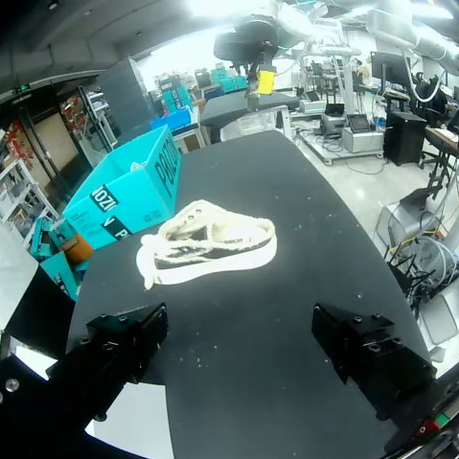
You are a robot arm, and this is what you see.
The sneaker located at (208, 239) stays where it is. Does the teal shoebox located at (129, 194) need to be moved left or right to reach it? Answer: right
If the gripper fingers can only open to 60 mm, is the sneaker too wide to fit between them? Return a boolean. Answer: true
